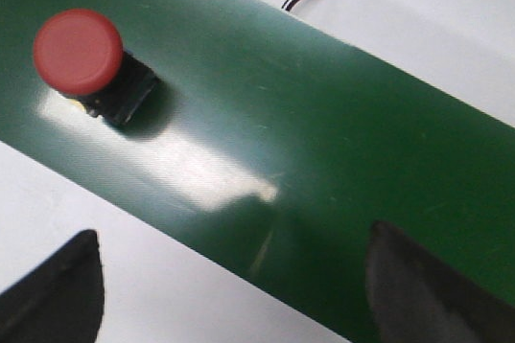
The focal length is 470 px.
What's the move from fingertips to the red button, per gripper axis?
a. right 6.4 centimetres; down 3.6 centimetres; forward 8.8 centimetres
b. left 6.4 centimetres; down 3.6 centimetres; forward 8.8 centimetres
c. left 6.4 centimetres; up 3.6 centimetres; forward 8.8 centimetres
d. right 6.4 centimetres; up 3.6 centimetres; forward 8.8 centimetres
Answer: c
